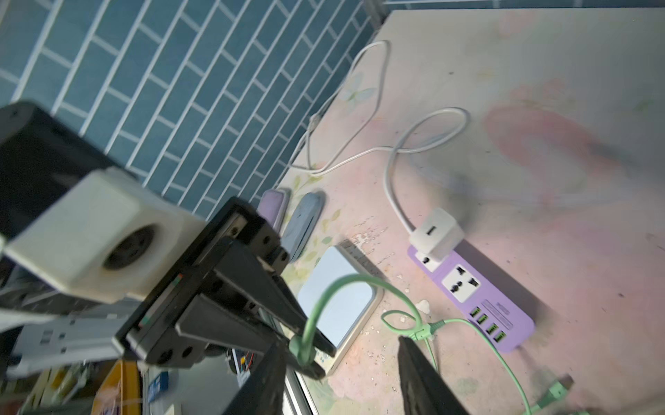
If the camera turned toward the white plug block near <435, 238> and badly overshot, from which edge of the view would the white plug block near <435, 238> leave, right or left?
left
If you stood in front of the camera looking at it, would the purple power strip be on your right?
no
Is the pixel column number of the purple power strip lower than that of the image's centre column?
no
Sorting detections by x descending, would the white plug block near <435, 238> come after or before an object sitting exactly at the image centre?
before
